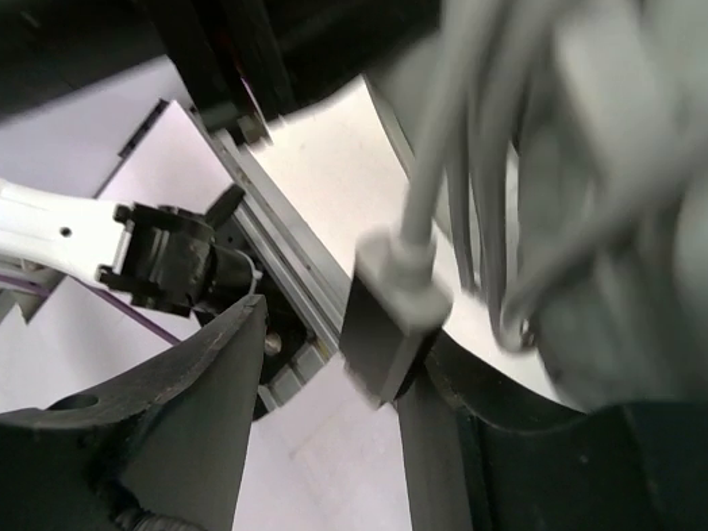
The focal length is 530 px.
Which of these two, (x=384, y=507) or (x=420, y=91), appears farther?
(x=384, y=507)

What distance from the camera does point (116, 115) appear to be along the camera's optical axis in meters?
0.656

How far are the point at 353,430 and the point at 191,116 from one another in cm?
44.1

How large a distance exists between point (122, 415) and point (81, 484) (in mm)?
15

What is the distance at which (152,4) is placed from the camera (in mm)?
118

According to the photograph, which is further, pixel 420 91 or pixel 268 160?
pixel 268 160

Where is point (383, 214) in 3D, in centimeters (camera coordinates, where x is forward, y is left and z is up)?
(45.6, -2.5, 4.4)

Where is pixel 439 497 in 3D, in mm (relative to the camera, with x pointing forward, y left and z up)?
(84, -14, -37)

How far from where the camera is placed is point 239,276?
1.551 feet

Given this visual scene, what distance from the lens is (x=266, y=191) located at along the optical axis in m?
0.547

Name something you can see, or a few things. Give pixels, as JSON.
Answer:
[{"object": "blurred ear cup", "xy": [674, 257]}, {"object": "thin grey cable", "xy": [451, 108]}]

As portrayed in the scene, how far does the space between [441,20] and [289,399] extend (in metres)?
0.354

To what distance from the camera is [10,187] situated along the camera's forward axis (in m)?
0.366

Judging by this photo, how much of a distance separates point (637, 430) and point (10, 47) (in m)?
0.146

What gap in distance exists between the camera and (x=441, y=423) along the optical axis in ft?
0.272

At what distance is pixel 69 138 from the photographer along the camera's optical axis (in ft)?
2.107

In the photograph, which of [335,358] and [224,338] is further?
[335,358]

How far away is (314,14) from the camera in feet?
0.493
